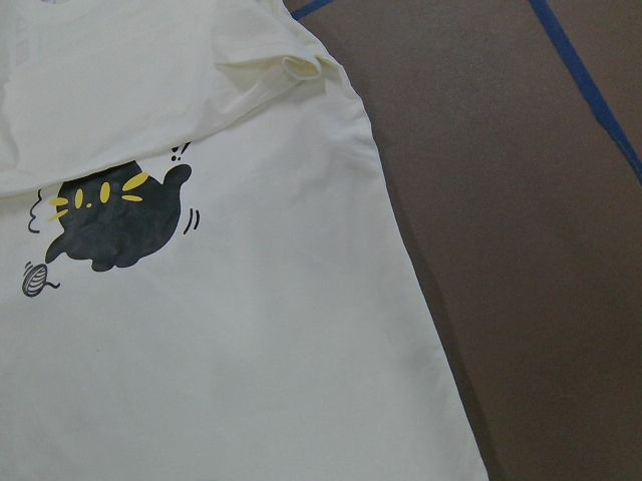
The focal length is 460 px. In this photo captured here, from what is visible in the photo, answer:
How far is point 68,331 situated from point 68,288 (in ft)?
0.123

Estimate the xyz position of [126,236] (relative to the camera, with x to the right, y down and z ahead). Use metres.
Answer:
(-0.166, -0.002, 0.393)

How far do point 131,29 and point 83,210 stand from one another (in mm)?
189

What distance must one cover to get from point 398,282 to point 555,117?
14.8 cm

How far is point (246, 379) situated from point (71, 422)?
159mm

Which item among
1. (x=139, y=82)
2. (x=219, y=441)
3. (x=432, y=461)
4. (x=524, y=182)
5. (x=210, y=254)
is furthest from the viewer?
(x=139, y=82)

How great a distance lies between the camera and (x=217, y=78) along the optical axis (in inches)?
15.76

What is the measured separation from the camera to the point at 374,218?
1.067 ft

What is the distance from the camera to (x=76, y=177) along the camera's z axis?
1.401ft

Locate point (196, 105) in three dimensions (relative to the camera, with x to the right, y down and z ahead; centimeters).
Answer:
(-10.9, -11.5, 40.0)

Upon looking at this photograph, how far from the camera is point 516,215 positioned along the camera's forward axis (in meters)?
0.296

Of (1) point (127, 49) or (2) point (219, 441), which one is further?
(1) point (127, 49)

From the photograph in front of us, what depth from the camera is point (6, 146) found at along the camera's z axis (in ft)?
1.559

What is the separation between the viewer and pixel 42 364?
39.3 centimetres

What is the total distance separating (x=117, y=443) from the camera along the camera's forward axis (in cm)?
35.1

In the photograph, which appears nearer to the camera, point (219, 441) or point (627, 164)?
point (627, 164)

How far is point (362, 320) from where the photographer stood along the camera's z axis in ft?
1.019

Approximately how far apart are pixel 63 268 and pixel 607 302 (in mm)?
418

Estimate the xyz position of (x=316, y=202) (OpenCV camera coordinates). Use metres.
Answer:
(-0.004, -0.027, 0.342)

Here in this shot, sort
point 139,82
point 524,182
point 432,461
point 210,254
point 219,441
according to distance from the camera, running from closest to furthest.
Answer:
1. point 432,461
2. point 524,182
3. point 219,441
4. point 210,254
5. point 139,82

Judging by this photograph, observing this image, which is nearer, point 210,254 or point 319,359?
point 319,359

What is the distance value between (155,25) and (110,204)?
18.3 centimetres

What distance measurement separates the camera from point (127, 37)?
458 millimetres
